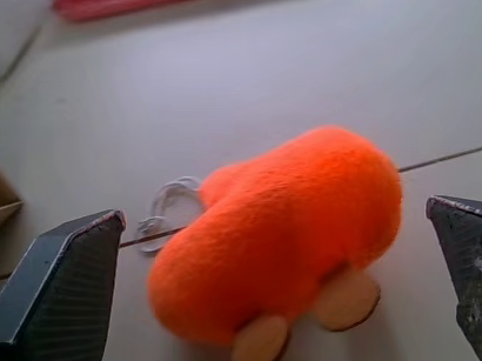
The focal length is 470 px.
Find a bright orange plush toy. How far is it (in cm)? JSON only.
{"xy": [276, 224], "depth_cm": 14.8}
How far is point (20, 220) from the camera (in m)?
0.25
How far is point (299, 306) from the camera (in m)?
0.16
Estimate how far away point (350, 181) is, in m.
0.15
